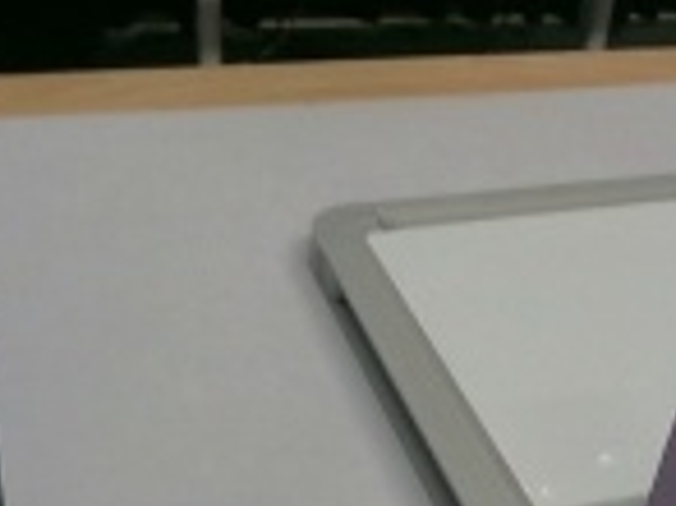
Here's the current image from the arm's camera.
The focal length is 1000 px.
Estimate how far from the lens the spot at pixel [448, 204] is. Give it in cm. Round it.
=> 36
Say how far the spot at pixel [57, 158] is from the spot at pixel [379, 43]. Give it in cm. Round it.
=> 157
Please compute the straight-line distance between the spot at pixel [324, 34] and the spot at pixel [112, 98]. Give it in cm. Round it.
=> 144
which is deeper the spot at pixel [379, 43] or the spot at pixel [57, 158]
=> spot at pixel [379, 43]
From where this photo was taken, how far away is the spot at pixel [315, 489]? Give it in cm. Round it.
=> 24
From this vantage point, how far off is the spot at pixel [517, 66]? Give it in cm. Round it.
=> 55
